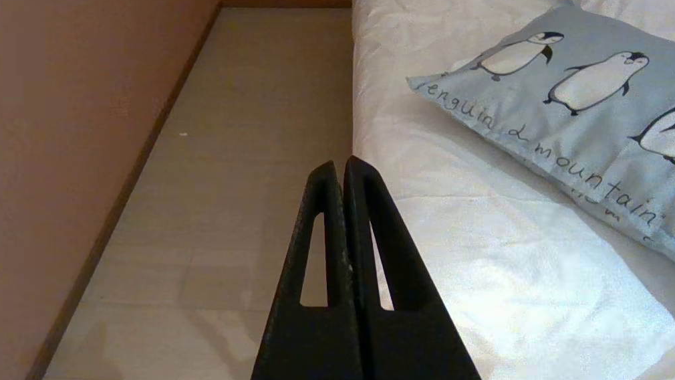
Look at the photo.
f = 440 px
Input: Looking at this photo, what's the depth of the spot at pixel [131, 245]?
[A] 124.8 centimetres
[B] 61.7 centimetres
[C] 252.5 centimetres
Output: A
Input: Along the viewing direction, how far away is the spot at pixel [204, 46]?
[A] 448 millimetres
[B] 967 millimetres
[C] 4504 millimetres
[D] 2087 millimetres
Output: D
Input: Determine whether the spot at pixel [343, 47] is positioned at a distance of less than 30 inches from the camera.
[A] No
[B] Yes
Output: A
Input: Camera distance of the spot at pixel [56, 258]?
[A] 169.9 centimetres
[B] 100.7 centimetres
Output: B
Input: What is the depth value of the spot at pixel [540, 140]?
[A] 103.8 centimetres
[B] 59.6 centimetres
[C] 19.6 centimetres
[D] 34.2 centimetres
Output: B
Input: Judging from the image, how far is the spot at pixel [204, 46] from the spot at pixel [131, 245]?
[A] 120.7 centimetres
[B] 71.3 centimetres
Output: A
